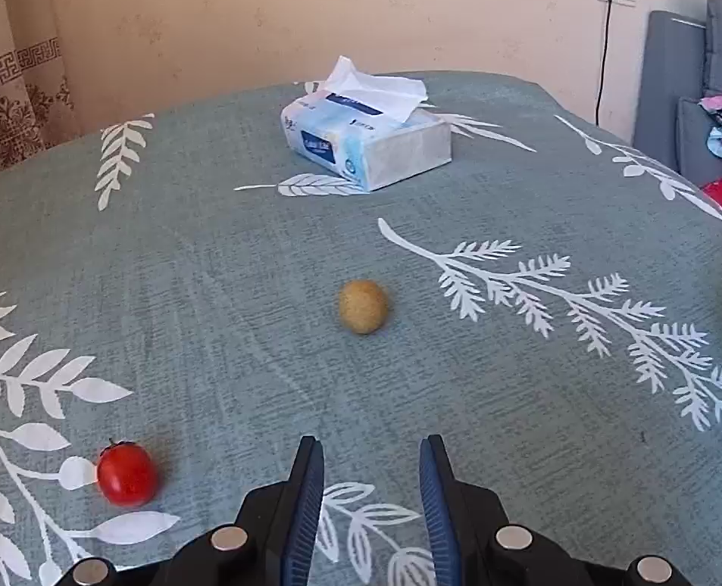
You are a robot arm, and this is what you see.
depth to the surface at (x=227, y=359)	23.3 centimetres.
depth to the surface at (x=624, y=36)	116.7 centimetres.
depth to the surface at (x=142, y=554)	15.2 centimetres.
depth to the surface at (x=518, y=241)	29.8 centimetres.
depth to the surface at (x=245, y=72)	101.1 centimetres.
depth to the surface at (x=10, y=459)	18.2 centimetres.
